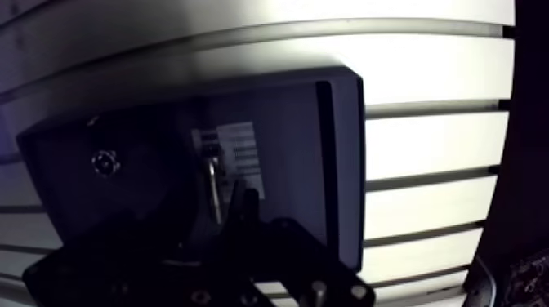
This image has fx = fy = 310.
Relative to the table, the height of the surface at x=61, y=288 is 11.3 cm.
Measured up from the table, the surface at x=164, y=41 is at 0.0 cm.
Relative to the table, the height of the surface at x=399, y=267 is 0.0 cm.
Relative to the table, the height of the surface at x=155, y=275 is 10.5 cm.
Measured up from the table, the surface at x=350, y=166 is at 2.9 cm.
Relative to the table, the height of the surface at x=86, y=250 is 9.3 cm.
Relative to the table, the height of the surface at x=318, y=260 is 9.2 cm.
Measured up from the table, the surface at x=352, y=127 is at 2.9 cm.
